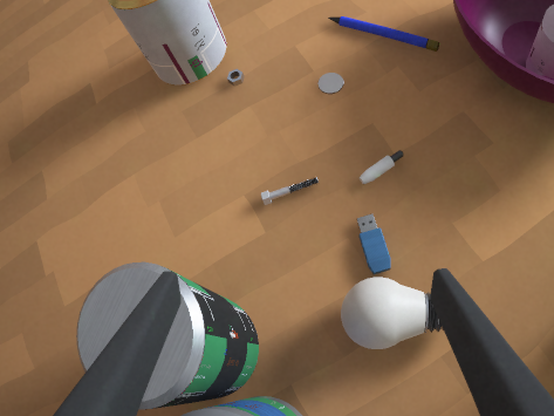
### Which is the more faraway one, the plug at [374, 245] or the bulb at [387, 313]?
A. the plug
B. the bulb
A.

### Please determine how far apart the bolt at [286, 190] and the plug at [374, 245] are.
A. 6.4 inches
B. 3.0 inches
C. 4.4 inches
B.

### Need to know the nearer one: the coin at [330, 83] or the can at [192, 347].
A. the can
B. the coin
A.

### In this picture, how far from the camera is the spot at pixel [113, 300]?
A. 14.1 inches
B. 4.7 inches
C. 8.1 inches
C.

